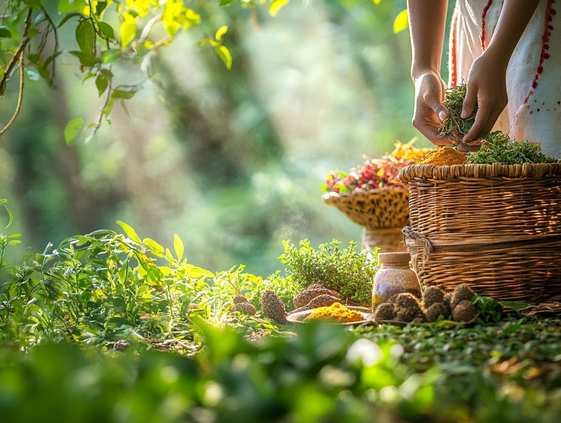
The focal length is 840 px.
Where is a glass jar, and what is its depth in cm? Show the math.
Location: (394, 278)
Endpoints: (374, 309), (409, 255)
Size in the image = √((409 − 374)² + (309 − 255)²) = 64 px
Real size ≈ 14.2 cm
Distance from the camera = focal length × real size ÷ size in the image = 840 × 14.2 ÷ 64 = 186.4 cm
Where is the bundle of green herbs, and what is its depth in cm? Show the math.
Location: (507, 151)
Endpoints: (469, 153), (552, 159)
Size in the image = √((552 − 469)² + (159 − 153)²) = 83 px
Real size ≈ 18.8 cm
Distance from the camera = focal length × real size ÷ size in the image = 840 × 18.8 ÷ 83 = 190.3 cm
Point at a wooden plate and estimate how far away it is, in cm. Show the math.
Location: (306, 312)
Endpoints: (286, 318), (372, 316)
Size in the image = √((372 − 286)² + (318 − 316)²) = 86 px
Real size ≈ 18.8 cm
Distance from the camera = focal length × real size ÷ size in the image = 840 × 18.8 ÷ 86 = 183.6 cm
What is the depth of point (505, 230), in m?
1.858
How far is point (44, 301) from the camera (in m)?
1.806
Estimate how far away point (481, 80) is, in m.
1.969
